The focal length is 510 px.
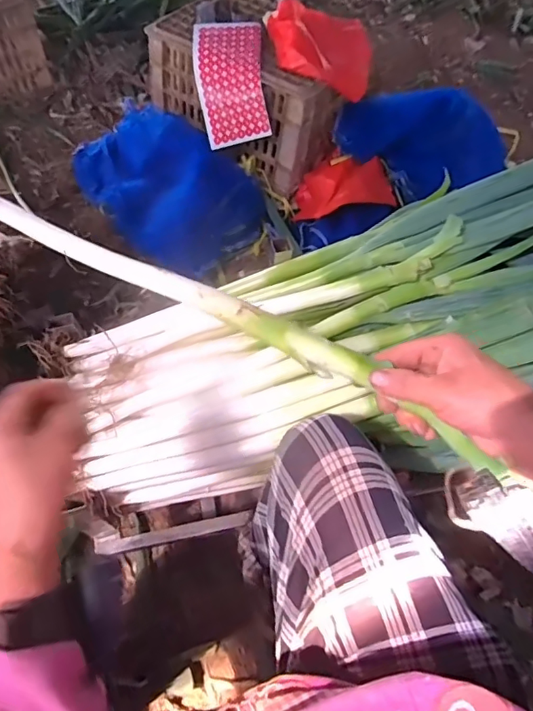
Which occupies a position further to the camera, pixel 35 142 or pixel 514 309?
pixel 35 142

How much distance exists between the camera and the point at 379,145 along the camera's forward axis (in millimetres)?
1208

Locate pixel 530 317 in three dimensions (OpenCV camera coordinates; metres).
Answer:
(0.276, -0.043, 0.574)

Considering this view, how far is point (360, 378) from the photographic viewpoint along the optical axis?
405 mm

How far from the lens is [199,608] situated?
86.2cm

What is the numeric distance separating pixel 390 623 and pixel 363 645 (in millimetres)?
29

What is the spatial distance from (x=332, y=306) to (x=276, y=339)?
0.829ft

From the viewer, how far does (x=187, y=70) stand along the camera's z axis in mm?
1218

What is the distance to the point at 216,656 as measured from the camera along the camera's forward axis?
0.839 m

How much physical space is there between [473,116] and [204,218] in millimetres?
661

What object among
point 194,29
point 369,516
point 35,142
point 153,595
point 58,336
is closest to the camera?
point 369,516

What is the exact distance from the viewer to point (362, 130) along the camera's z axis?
1.232 metres

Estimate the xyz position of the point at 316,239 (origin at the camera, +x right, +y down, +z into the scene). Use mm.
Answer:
(116, -276, 1206)

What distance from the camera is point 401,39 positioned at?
1900mm

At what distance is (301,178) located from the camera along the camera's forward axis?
1.329m

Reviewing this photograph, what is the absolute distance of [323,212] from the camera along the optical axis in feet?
3.973

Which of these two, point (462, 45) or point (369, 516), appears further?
point (462, 45)

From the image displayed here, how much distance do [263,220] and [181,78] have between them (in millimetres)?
416

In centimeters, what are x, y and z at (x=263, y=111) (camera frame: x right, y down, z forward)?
(-0.7, -56.6, 115.8)

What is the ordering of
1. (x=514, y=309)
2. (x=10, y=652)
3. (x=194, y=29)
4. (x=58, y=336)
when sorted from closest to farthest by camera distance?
(x=10, y=652), (x=514, y=309), (x=58, y=336), (x=194, y=29)

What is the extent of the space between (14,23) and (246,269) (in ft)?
3.182

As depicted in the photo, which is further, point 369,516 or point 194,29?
point 194,29

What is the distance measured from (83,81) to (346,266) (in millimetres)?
1378
